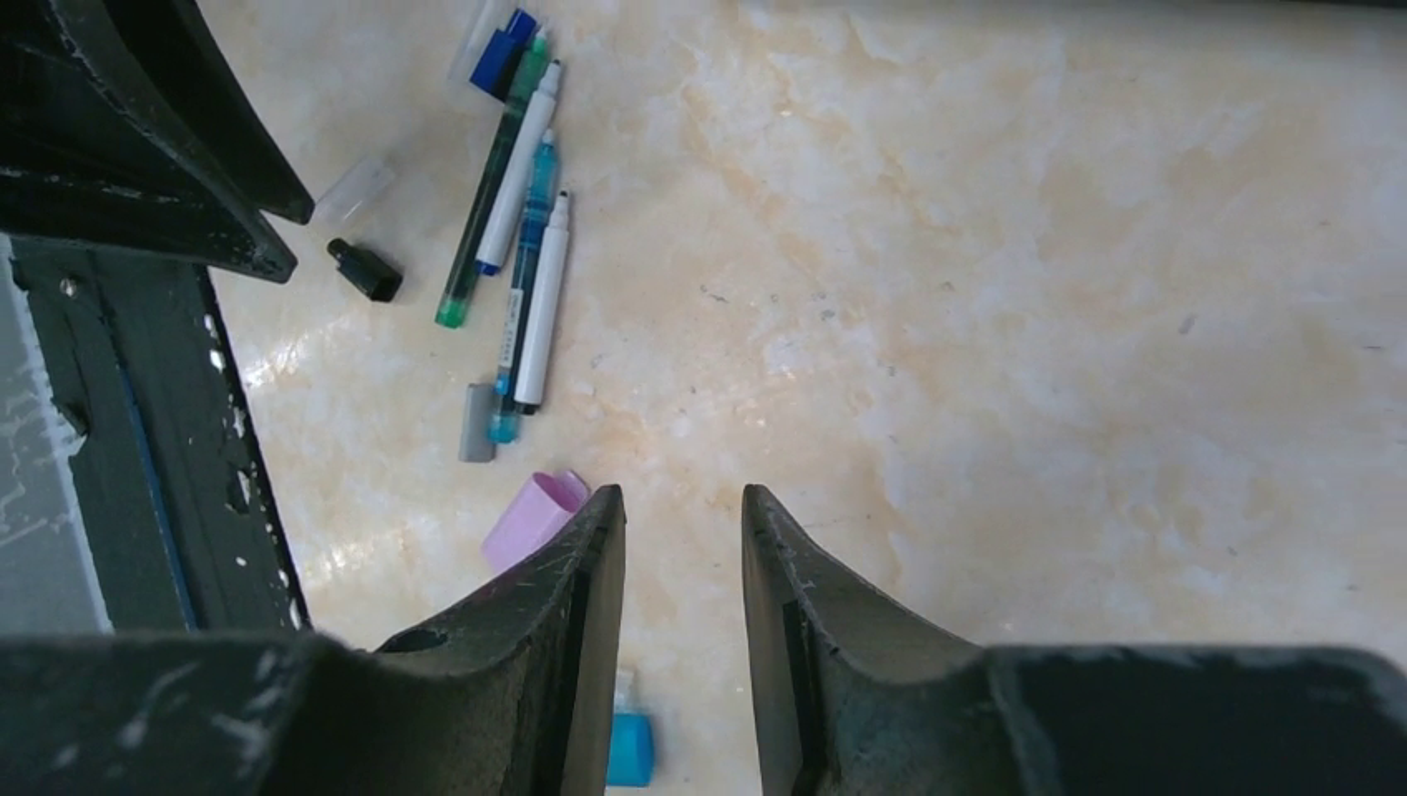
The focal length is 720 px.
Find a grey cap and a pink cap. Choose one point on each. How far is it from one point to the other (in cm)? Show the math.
Grey cap: at (477, 446), depth ~ 28.0 cm
Pink cap: at (550, 498), depth ~ 25.9 cm
Difference in the image plane ~ 3.7 cm
Depth difference = 28.0 - 25.9 = 2.1 cm
Distance = sqrt(difference in the image plane**2 + depth difference**2) = sqrt(3.7**2 + 2.1**2) = 4.3 cm
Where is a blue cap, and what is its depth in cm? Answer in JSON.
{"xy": [632, 742], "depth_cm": 25.7}
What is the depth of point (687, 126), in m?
0.257
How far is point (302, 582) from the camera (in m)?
0.323
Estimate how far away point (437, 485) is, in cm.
29.7
